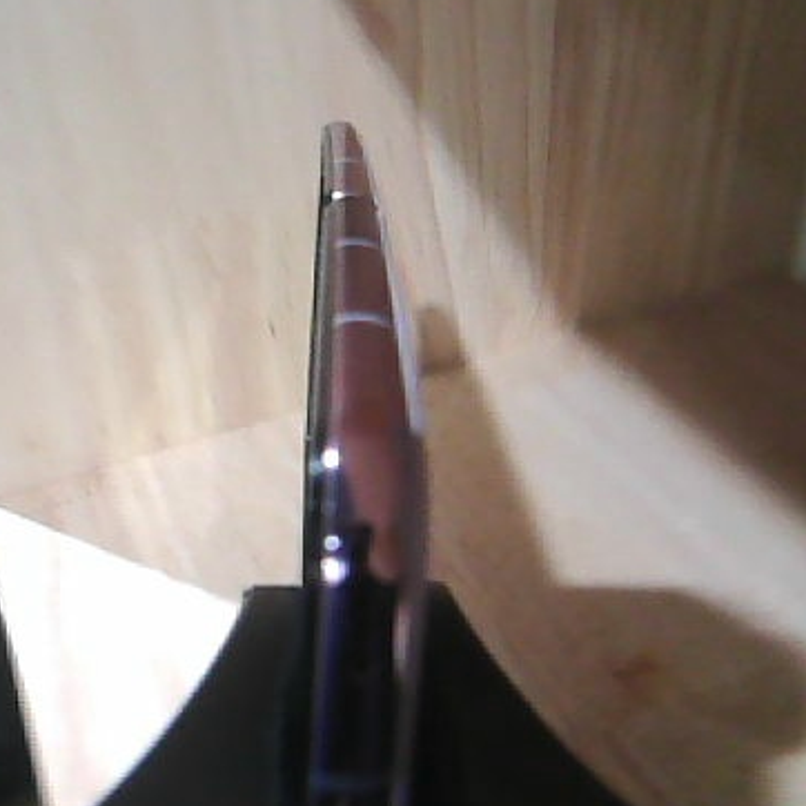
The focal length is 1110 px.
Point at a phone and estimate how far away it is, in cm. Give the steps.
Location: (368, 499)
Edges: (302, 541), (425, 544)
Size in pixels = sqrt((425 - 302)**2 + (544 - 541)**2) = 123 px
Real size ~ 1.0 cm
Distance from the camera = focal length * real size / size in pixels = 1110 * 1.0 / 123 = 9.0 cm
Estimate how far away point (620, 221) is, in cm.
37.3
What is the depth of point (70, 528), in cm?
32.5
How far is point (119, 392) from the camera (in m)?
0.325
